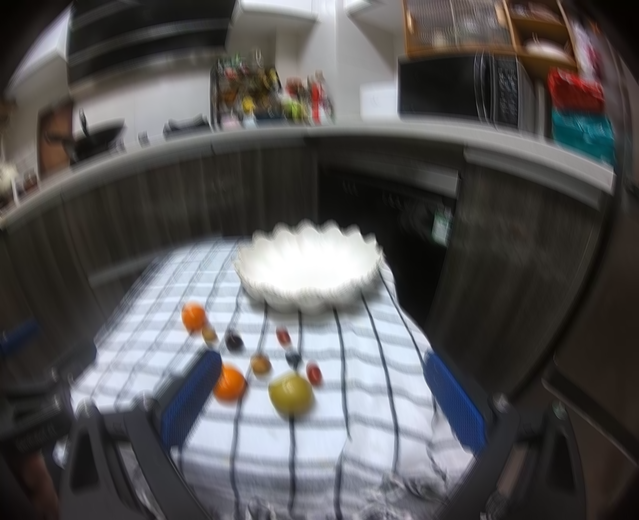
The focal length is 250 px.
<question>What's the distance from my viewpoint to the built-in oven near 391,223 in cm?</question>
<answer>~69 cm</answer>
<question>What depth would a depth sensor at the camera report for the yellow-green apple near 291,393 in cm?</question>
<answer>~24 cm</answer>
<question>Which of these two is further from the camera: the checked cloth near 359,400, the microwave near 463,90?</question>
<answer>The microwave</answer>
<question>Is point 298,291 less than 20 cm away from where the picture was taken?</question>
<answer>No</answer>
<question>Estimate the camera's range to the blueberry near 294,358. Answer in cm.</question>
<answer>~32 cm</answer>
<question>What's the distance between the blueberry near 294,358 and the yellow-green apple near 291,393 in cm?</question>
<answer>~8 cm</answer>
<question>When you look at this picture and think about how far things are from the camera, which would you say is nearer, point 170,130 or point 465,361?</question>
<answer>Point 465,361</answer>
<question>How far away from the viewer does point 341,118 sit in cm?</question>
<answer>~95 cm</answer>
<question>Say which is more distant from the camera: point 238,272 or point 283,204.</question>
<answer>Point 283,204</answer>
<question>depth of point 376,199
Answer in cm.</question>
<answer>~71 cm</answer>
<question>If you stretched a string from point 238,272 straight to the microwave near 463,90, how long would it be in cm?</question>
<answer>~74 cm</answer>
